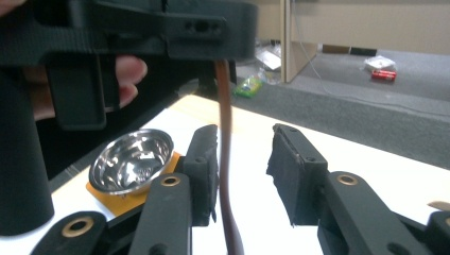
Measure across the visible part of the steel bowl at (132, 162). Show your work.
Actual span ≈ 13.3 cm
Opposite edges: (105, 193), (158, 129)
Span in the image = √((158 - 105)² + (193 - 129)²) = 83 px
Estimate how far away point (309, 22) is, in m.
1.458
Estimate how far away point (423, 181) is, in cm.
32.7
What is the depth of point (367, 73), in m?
1.753
